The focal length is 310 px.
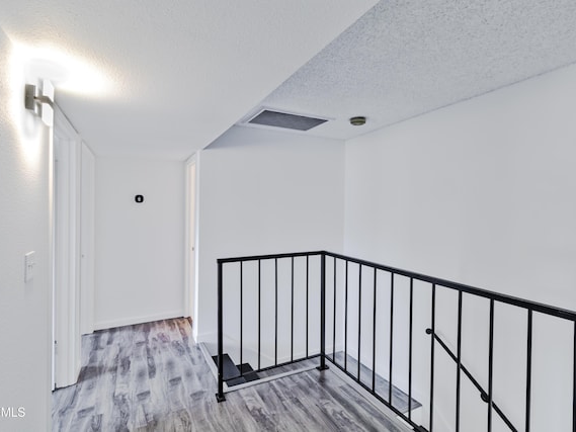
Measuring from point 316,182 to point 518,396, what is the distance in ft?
8.76

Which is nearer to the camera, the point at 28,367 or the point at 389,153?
the point at 28,367

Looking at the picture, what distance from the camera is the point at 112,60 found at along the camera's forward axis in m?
1.30

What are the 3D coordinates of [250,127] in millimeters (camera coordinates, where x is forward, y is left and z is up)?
(3459, 422, 982)

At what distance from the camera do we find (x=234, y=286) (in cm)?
345

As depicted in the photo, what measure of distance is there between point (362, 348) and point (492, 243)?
2032 millimetres

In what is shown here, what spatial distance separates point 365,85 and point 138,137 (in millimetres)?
1934

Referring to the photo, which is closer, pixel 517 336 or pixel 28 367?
pixel 28 367

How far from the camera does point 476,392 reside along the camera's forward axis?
2505 mm

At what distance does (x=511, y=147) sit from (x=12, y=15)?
9.23 ft

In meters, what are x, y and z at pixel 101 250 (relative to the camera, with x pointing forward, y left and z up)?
(3.63, 2.22, -0.41)

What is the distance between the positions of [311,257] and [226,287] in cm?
107

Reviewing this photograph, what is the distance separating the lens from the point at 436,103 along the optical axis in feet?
8.82

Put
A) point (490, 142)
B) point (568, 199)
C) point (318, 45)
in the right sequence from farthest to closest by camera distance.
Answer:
1. point (490, 142)
2. point (568, 199)
3. point (318, 45)

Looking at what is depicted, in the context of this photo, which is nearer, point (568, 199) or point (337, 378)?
point (568, 199)

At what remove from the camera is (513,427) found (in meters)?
2.24

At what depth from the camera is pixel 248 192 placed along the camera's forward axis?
350 centimetres

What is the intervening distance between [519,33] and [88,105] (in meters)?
2.45

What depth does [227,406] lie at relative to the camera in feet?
7.17

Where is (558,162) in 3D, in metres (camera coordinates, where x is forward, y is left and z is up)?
(2.05, -1.71, 0.34)

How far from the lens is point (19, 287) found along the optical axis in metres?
1.20

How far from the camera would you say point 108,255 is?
12.0ft

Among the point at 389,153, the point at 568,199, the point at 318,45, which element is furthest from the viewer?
the point at 389,153
